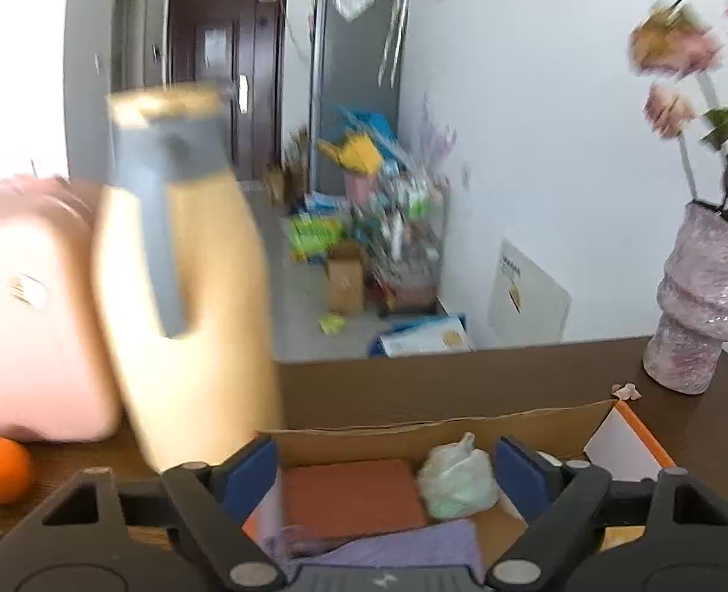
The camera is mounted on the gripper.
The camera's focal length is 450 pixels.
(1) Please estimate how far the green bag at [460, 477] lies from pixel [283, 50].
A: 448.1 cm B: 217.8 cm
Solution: A
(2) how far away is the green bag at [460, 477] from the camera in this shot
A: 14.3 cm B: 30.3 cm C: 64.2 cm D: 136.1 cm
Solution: B
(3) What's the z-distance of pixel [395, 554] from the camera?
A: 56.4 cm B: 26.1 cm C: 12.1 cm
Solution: B
